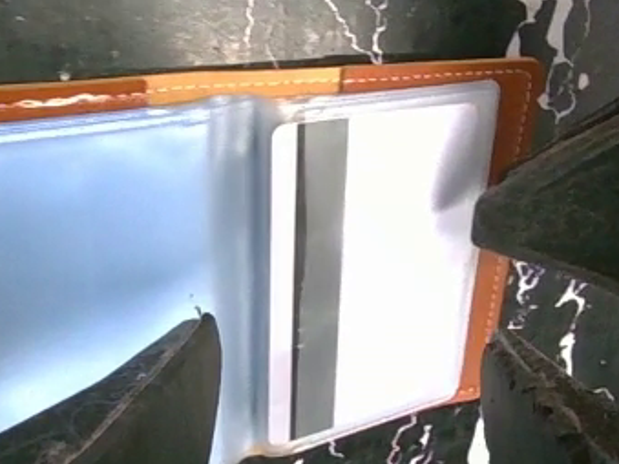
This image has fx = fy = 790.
- what is distance between the spot at pixel 205,388 and the spot at pixel 190,263
Use millimetres.
- 47 millimetres
- what is distance between the spot at pixel 384,348 and the spot at pixel 241,123
Use millimetres.
- 76 millimetres
- what is distance between the spot at pixel 110,253 and the spot at pixel 417,287
Use millimetres.
- 81 millimetres
